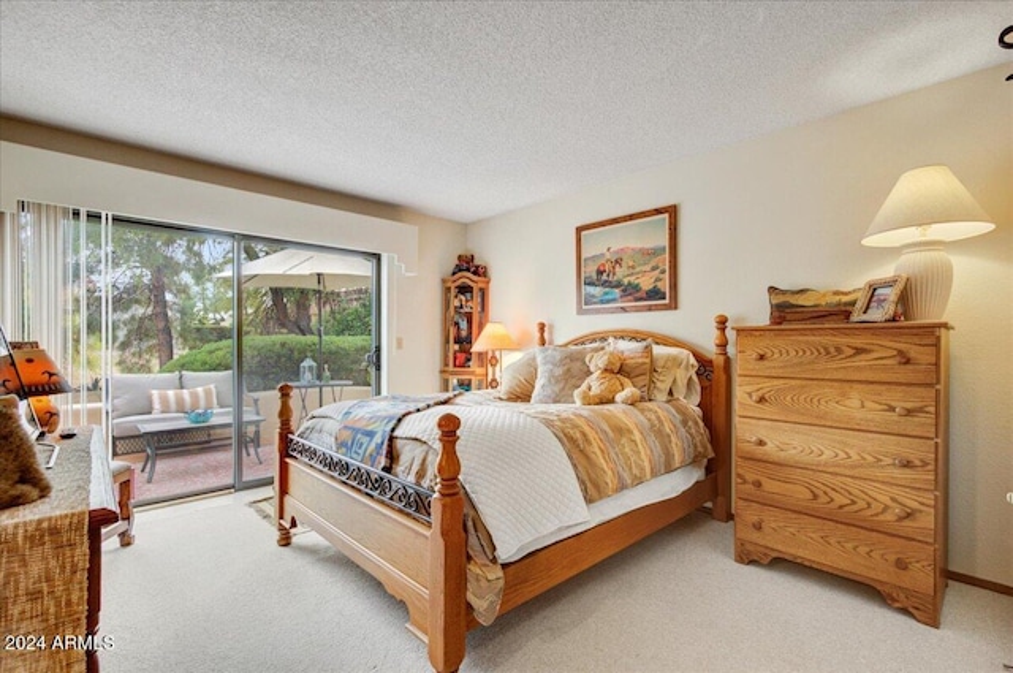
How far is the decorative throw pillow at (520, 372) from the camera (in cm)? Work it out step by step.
Edges: (527, 350), (516, 402)
Real span ≈ 37.3 cm
Span in pixels = √((527 - 516)² + (402 - 350)²) = 53 px
Focal length ≈ 470 px
Depth = focal length · real span / span in pixels = 470 · 37.3 / 53 = 330.8 cm
